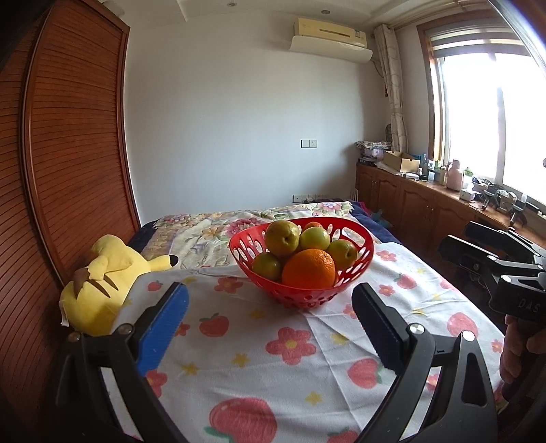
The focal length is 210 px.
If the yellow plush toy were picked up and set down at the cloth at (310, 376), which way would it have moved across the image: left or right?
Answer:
Right
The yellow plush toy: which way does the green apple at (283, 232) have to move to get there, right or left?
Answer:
Left
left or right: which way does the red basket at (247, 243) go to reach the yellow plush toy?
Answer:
Left
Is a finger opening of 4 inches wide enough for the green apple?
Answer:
Yes
